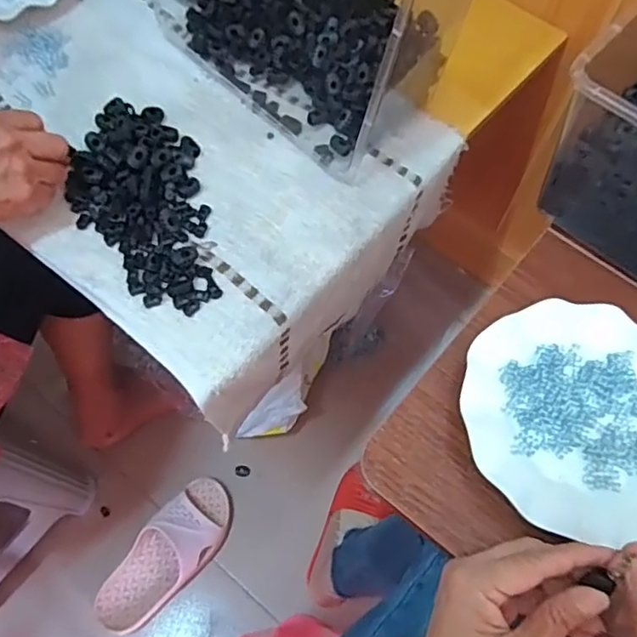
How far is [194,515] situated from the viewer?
0.833 metres

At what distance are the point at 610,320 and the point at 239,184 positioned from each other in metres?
0.344

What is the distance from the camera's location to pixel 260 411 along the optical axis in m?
0.881

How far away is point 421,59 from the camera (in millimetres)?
588

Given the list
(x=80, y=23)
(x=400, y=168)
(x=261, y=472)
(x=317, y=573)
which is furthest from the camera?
(x=261, y=472)

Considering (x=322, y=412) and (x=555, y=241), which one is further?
(x=322, y=412)

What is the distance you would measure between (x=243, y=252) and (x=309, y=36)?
24.5cm

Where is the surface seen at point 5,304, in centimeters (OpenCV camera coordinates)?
(-32.4, -1.3, 61.5)

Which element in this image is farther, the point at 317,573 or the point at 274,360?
the point at 317,573

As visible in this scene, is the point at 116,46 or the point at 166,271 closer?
the point at 166,271

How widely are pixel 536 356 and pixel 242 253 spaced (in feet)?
0.867

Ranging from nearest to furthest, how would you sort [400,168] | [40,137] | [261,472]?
[40,137], [400,168], [261,472]

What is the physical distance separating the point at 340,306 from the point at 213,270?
14.8 cm

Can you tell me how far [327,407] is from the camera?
0.958 meters

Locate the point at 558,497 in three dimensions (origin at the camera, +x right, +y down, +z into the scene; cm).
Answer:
(16.8, 12.5, 40.2)

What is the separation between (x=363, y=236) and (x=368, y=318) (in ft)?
1.278

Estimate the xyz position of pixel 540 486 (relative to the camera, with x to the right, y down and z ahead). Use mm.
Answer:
(157, 118, 405)

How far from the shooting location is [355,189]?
1.875 feet

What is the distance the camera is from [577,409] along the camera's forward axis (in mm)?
439

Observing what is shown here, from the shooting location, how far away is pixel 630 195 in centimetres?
45.1

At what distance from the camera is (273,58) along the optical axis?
61.2 centimetres

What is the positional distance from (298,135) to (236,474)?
536 mm

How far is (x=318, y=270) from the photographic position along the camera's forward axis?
0.526 metres
